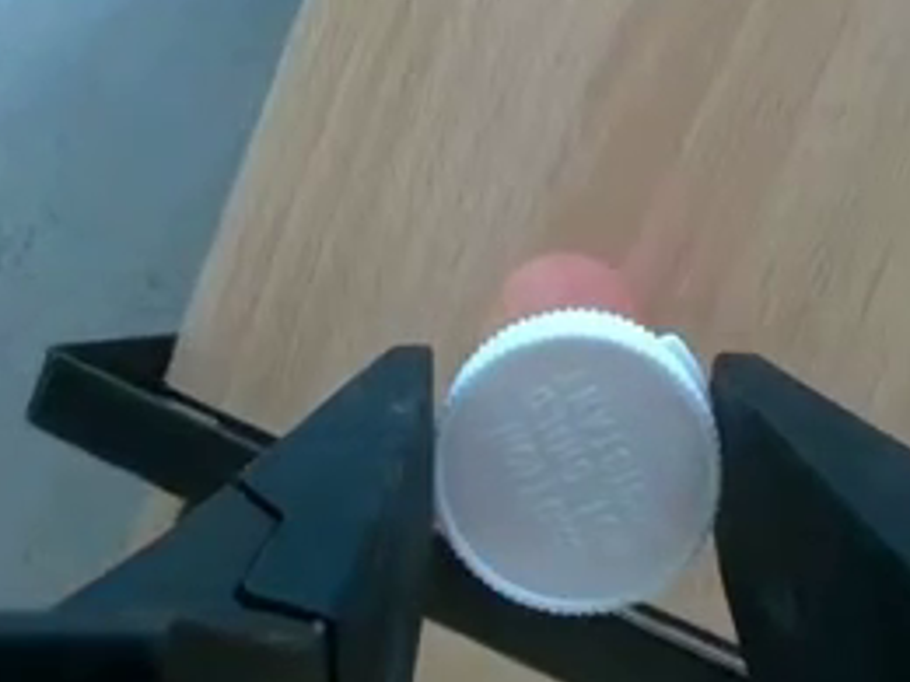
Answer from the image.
depth of the medicine bottle
A) 7.1 centimetres
B) 16.4 centimetres
C) 4.7 centimetres
D) 10.8 centimetres
Answer: B) 16.4 centimetres
Please work out how wide the medicine bottle is.
A) 4.2 centimetres
B) 2.4 centimetres
C) 7.2 centimetres
Answer: B) 2.4 centimetres
